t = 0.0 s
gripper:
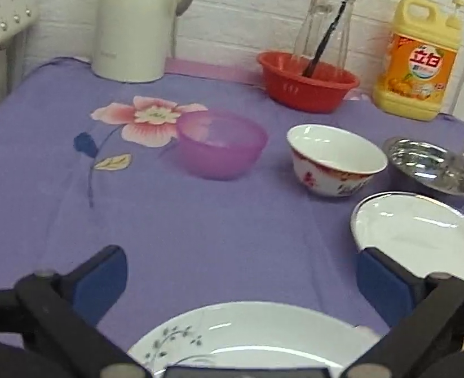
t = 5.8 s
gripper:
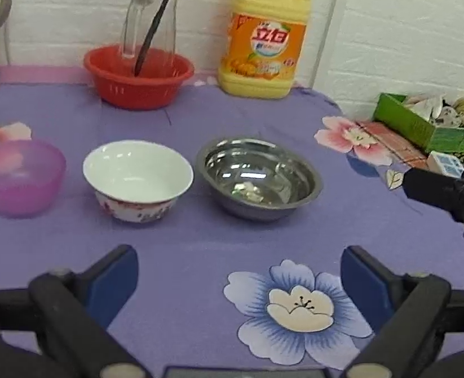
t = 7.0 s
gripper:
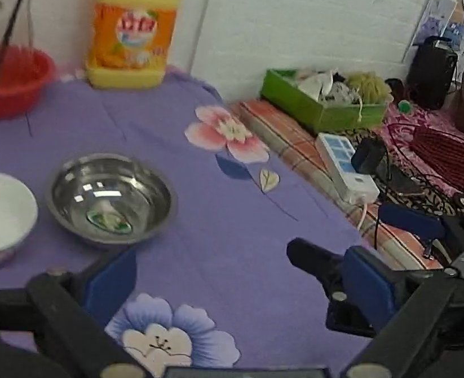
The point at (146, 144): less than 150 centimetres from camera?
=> yes
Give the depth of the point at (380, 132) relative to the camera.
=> Estimated at 107.5 centimetres.
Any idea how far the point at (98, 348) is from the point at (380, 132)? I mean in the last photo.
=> It's about 110.6 centimetres.
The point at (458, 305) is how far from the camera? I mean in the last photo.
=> Roughly 8.4 centimetres.
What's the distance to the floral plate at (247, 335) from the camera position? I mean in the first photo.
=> It's about 24.6 centimetres away.
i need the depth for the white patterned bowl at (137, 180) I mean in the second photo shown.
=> Maybe 46.5 centimetres.
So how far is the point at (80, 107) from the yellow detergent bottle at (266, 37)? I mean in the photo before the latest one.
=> They're about 34.6 centimetres apart.
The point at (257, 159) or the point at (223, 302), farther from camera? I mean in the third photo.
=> That would be the point at (257, 159).
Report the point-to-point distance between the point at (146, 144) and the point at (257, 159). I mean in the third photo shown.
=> Around 17.1 centimetres, point to point.
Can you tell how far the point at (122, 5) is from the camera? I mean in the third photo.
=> Looks like 61.6 centimetres.
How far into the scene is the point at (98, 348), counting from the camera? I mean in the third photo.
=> Depth: 6.9 centimetres.
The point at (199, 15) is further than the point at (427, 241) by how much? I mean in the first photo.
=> About 35.8 centimetres further away.
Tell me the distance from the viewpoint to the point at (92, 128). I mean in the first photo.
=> It's about 49.1 centimetres away.
